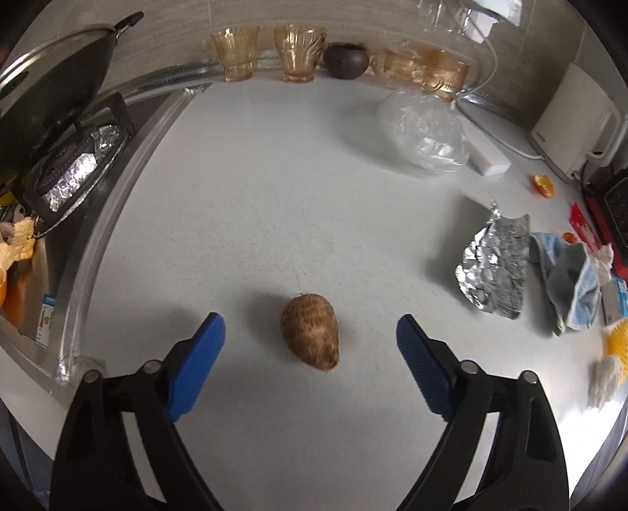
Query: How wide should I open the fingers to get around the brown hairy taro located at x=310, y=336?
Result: Approx. 2.7 cm.
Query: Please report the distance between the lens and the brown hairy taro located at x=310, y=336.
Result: Approx. 10.7 cm.
